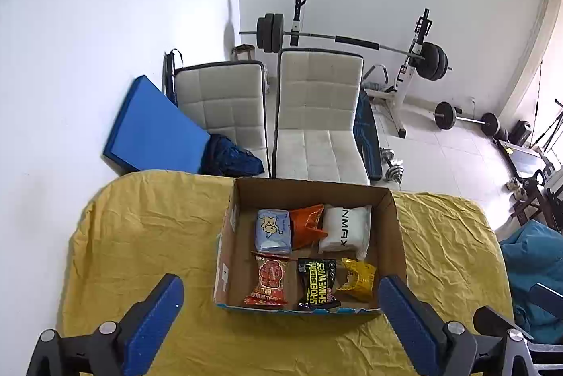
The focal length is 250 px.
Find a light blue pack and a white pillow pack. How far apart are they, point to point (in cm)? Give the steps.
Light blue pack: pixel (273, 231), depth: about 48.4 cm
White pillow pack: pixel (346, 232), depth: about 46.2 cm
Gap across the image: about 13.9 cm
Depth gap = 48.4 - 46.2 = 2.2 cm
Total distance = sqrt(gap across the image^2 + depth gap^2) = sqrt(13.9^2 + 2.2^2) = 14.1 cm
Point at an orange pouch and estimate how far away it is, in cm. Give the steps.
Pixel: (306, 225)
Edge pixels: (305, 207), (310, 246)
Size in pixels = sqrt((310 - 305)^2 + (246 - 207)^2) = 39 px
Real size: about 7.8 cm
Depth = focal length * real size / size in pixels = 250 * 7.8 / 39 = 50.0 cm
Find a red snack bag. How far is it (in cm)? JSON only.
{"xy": [269, 282], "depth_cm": 43.3}
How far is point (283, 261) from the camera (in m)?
0.461
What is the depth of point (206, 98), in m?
0.883
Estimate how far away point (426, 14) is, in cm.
113.0
